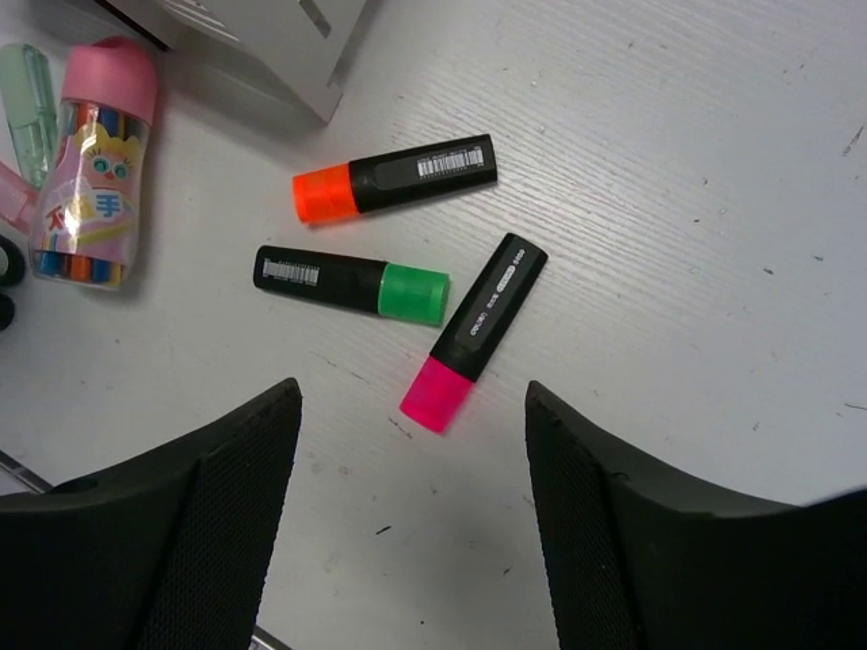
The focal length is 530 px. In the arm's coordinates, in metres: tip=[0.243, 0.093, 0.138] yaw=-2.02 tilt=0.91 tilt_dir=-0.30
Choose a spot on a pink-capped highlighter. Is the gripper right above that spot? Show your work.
Pink-capped highlighter: pixel (462, 352)
Going straight down, the gripper lands at: (463, 368)
Gap right in the picture: about -0.001 m
Gap up in the picture: about 0.009 m
Picture right, in the arm's axes = (cos(yaw), sin(yaw)) = (cos(-2.02), sin(-2.02)) = (-0.434, -0.901)
Picture up, in the arm's axes = (-sin(yaw), cos(yaw)) = (0.901, -0.434)
Move = gap right * picture right + gap up * picture up = -0.001 * (-0.434, -0.901) + 0.009 * (0.901, -0.434) = (0.009, -0.003) m
New position = tip + move = (0.243, 0.093) + (0.009, -0.003) = (0.252, 0.090) m
Distance to move = sqrt(0.009^2 + (-0.003)^2) = 0.009 m
Lined up (within 0.02 m)? 0.009 < 0.02, so yes
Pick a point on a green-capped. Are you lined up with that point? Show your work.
Green-capped: pixel (413, 294)
Going straight down, the gripper lands at: (463, 368)
Gap right in the picture: about -0.025 m
Gap up in the picture: about 0.037 m
Picture right, in the arm's axes = (cos(yaw), sin(yaw)) = (cos(-2.02), sin(-2.02)) = (-0.434, -0.901)
Picture up, in the arm's axes = (-sin(yaw), cos(yaw)) = (0.901, -0.434)
Move = gap right * picture right + gap up * picture up = -0.025 * (-0.434, -0.901) + 0.037 * (0.901, -0.434) = (0.044, 0.006) m
New position = tip + move = (0.243, 0.093) + (0.044, 0.006) = (0.287, 0.099) m
Distance to move = sqrt(0.044^2 + 0.006^2) = 0.044 m
Lined up (within 0.02 m)? 0.044 >= 0.02, so no
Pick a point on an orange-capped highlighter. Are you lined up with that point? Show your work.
Orange-capped highlighter: pixel (362, 186)
Going straight down, the gripper lands at: (463, 368)
Gap right in the picture: about -0.051 m
Gap up in the picture: about 0.091 m
Picture right, in the arm's axes = (cos(yaw), sin(yaw)) = (cos(-2.02), sin(-2.02)) = (-0.434, -0.901)
Picture up, in the arm's axes = (-sin(yaw), cos(yaw)) = (0.901, -0.434)
Move = gap right * picture right + gap up * picture up = -0.051 * (-0.434, -0.901) + 0.091 * (0.901, -0.434) = (0.104, 0.006) m
New position = tip + move = (0.243, 0.093) + (0.104, 0.006) = (0.347, 0.099) m
Distance to move = sqrt(0.104^2 + 0.006^2) = 0.104 m
Lined up (within 0.02 m)? 0.104 >= 0.02, so no
